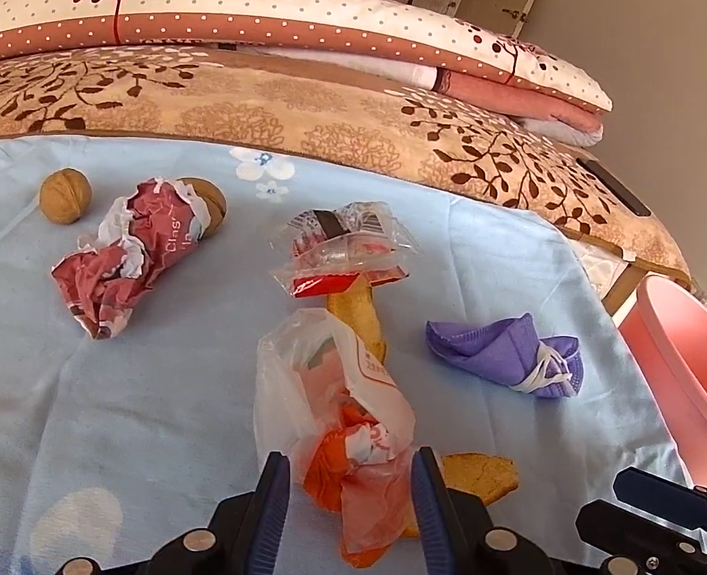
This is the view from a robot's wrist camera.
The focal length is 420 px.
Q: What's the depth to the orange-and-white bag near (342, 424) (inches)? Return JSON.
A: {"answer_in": 4.8}
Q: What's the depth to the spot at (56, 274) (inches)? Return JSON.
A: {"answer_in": 6.3}
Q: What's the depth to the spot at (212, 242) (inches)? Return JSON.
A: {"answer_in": 8.9}
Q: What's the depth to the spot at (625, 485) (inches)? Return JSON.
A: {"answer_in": 6.4}
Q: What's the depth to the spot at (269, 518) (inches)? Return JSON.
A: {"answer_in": 3.3}
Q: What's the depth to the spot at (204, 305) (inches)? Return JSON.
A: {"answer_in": 7.6}
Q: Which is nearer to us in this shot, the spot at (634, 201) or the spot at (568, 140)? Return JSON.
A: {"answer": "spot at (634, 201)"}
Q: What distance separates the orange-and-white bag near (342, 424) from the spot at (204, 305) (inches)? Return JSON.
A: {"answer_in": 4.1}
